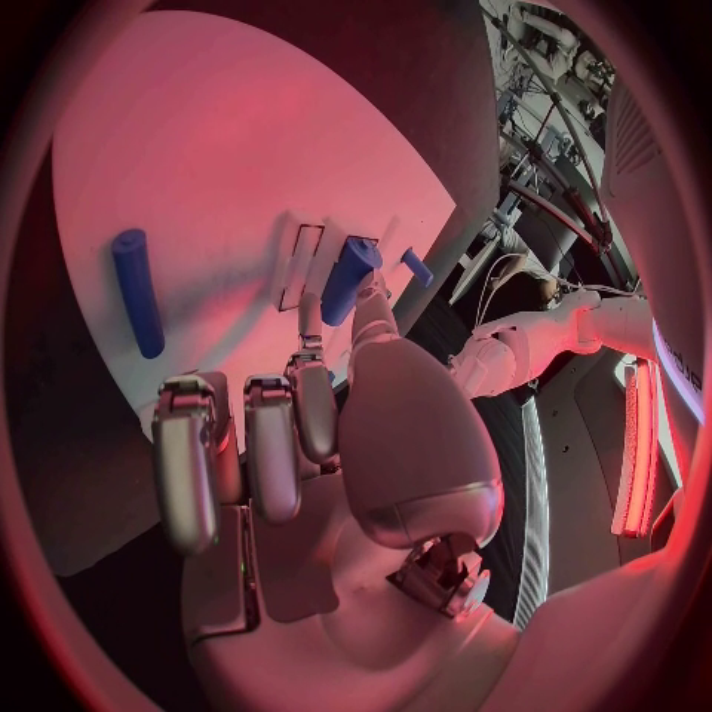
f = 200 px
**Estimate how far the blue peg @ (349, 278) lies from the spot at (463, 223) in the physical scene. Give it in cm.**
36.8 centimetres

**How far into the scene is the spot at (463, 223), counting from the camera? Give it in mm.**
349 millimetres

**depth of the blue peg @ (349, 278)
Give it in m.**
0.138 metres

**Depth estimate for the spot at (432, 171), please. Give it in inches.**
6.4 inches

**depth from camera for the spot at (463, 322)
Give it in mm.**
2156 millimetres

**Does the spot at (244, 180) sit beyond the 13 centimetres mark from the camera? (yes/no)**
no

